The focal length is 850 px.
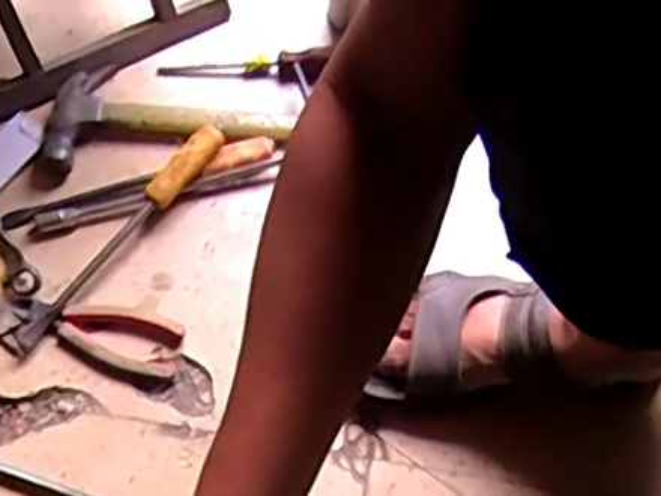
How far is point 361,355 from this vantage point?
1.454ft

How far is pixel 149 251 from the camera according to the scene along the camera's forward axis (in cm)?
77.7

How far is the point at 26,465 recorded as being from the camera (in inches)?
26.82

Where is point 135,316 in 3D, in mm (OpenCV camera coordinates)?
(-172, 61, 747)

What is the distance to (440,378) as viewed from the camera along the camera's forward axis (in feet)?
2.271

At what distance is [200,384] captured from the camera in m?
0.725

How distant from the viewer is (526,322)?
2.200 ft

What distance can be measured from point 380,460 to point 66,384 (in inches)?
10.77

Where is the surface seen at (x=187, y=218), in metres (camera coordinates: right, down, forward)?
(-0.136, -0.028, 0.798)

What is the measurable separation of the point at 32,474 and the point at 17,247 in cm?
20.8

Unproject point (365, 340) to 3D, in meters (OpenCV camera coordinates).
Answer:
(0.018, 0.048, 0.443)

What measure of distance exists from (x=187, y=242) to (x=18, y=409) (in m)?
0.207

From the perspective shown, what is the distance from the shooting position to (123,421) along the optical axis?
0.706m

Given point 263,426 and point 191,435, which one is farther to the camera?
point 191,435

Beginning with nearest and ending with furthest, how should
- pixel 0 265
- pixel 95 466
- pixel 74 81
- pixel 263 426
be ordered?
pixel 263 426
pixel 95 466
pixel 0 265
pixel 74 81

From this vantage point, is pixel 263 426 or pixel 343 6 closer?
pixel 263 426

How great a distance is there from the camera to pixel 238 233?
79.4 cm

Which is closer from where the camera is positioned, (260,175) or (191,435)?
(191,435)

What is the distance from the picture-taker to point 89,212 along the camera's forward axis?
2.598 feet

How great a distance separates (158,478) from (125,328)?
134 millimetres

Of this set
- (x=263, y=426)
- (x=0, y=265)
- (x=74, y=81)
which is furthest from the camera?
(x=74, y=81)

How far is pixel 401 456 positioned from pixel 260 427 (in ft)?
1.057

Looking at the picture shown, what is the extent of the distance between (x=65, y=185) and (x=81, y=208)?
0.029 meters
